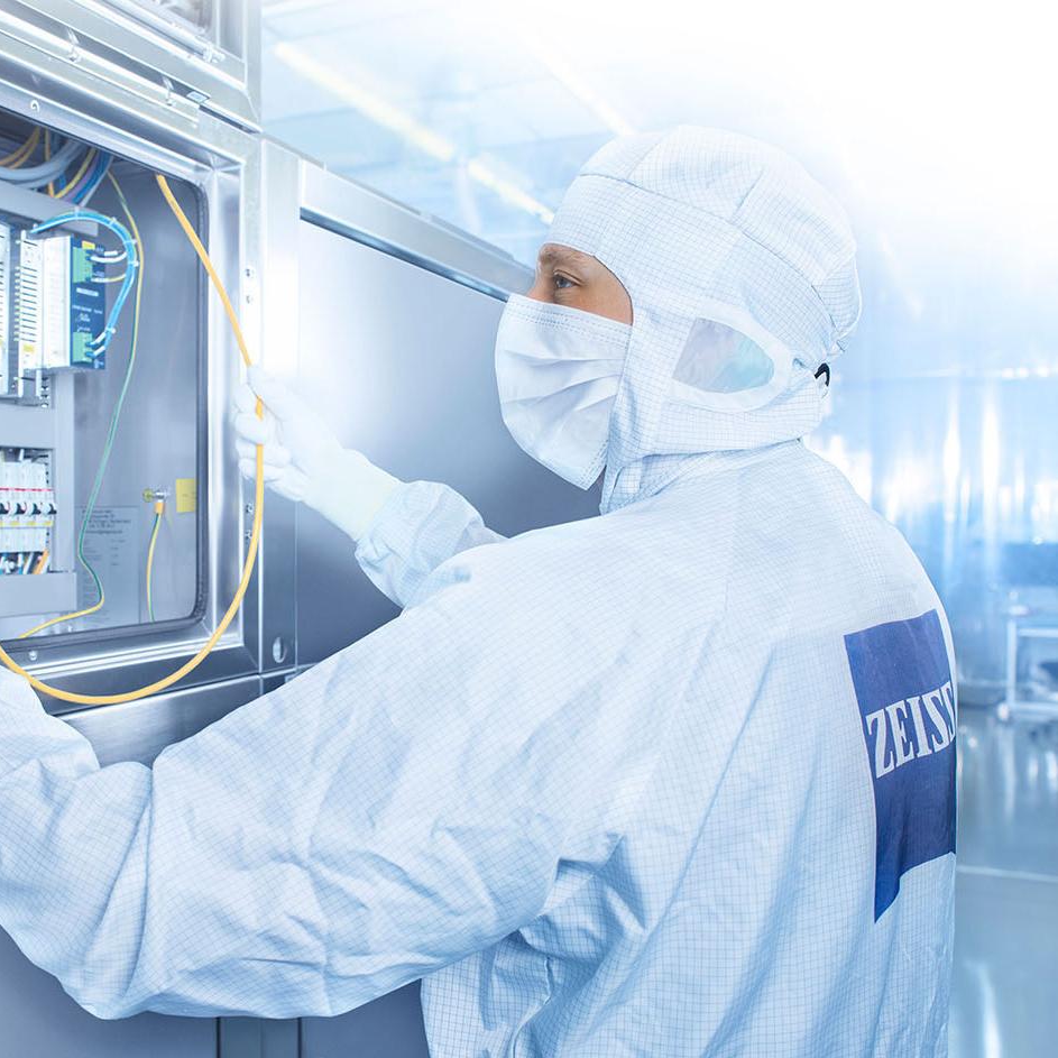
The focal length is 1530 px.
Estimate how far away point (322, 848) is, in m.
0.944
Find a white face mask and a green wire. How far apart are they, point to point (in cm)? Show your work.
White face mask: at (560, 384), depth ≈ 124.5 cm
Green wire: at (120, 395), depth ≈ 137.4 cm
Difference across the image ≈ 37.6 cm
Depth difference = 137.4 - 124.5 = 12.9 cm
Distance = √(difference across the image² + depth difference²) = √(37.6² + 12.9²) = 39.8 cm
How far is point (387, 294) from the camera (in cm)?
147.7
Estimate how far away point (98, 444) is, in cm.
137.7
